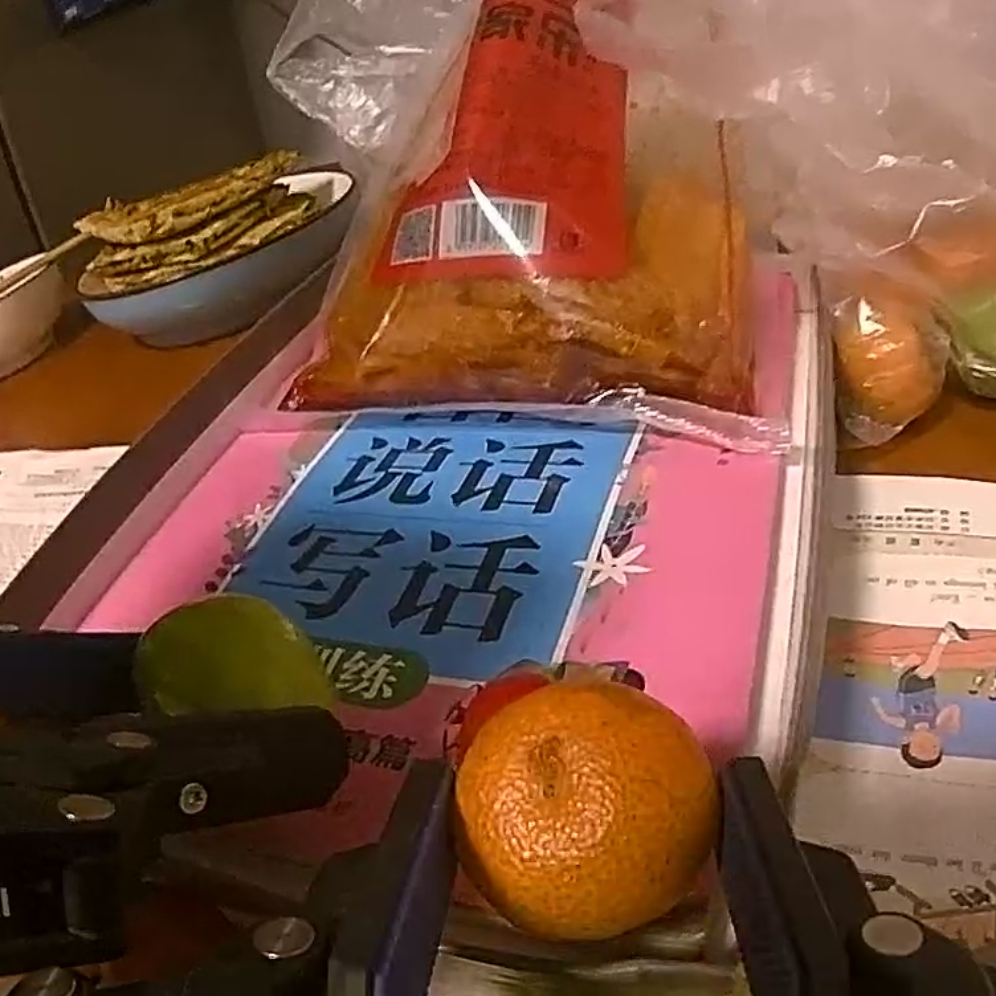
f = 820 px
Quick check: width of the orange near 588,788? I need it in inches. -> 1.4in
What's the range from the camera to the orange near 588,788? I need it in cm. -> 10.4cm
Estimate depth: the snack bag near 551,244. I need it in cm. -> 25.2cm
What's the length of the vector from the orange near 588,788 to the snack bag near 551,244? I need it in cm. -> 20.1cm
